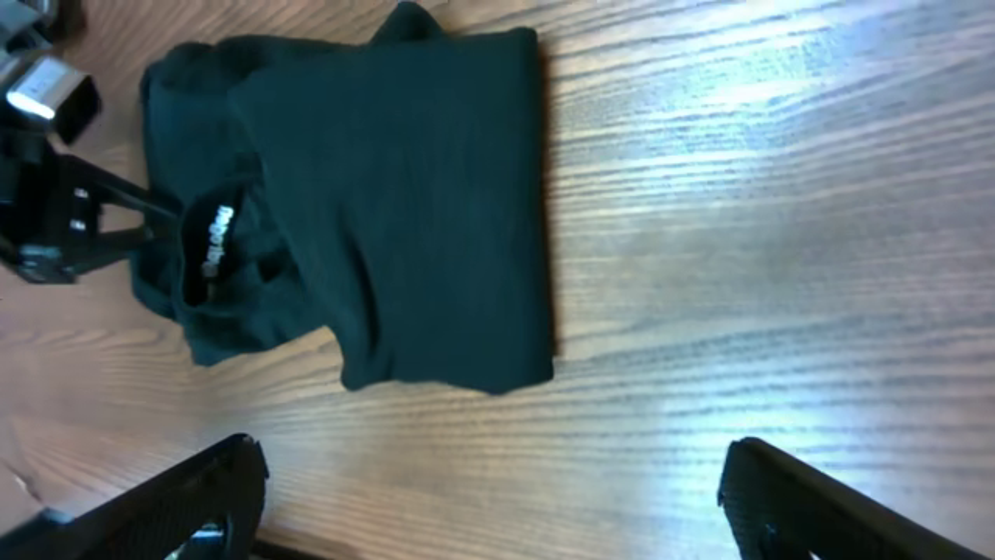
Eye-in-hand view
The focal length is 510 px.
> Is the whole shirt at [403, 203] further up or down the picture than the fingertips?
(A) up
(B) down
A
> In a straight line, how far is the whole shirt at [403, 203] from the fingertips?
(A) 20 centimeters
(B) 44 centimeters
A
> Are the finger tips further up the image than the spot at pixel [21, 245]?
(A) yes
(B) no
B
